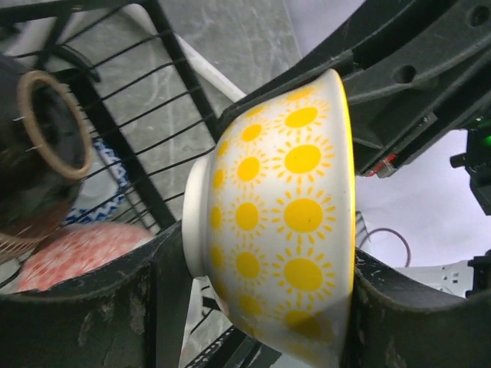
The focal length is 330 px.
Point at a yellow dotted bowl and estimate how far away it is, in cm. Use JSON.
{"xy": [268, 226], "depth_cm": 9.3}
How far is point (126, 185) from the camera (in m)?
0.403
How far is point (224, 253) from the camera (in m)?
0.101
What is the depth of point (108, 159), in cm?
37.1
